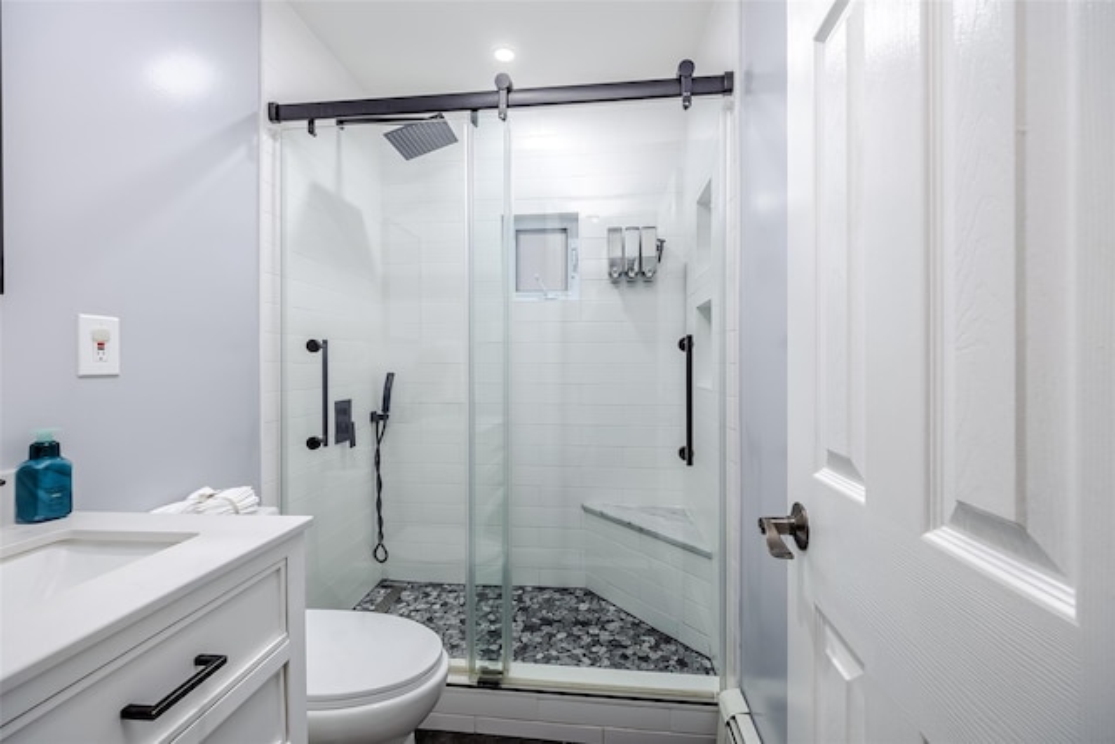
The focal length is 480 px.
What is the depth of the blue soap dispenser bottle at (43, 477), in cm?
86.3
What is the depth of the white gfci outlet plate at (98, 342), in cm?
102.5
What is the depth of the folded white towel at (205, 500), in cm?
121.0
